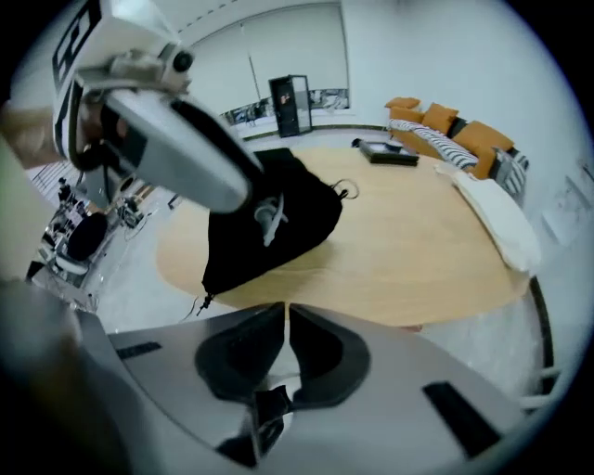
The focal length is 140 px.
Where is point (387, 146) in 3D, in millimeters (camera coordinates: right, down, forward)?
(275, -260, 314)

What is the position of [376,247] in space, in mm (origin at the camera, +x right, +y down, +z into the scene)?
(115, 14, 172)

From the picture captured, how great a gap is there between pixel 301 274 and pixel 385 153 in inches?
14.86

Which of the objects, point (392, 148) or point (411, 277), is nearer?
point (411, 277)

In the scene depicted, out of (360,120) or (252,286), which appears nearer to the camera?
(252,286)

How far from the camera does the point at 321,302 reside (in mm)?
142

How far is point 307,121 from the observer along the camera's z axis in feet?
6.812

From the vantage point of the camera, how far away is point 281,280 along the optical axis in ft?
0.546

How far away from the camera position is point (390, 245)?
17.0 centimetres

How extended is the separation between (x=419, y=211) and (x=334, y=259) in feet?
0.620

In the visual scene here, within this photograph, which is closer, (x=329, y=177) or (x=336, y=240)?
(x=336, y=240)

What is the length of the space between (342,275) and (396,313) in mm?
75

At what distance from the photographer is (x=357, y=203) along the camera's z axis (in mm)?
230

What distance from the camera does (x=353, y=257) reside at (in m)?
0.170

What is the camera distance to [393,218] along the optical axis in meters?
0.198

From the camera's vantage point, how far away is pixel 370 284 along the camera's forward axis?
0.145 meters

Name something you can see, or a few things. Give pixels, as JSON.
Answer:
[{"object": "bag", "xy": [279, 224]}]

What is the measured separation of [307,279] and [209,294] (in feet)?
0.436
